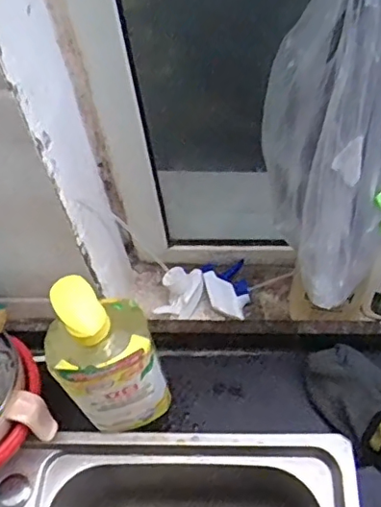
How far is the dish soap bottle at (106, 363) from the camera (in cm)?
54.4
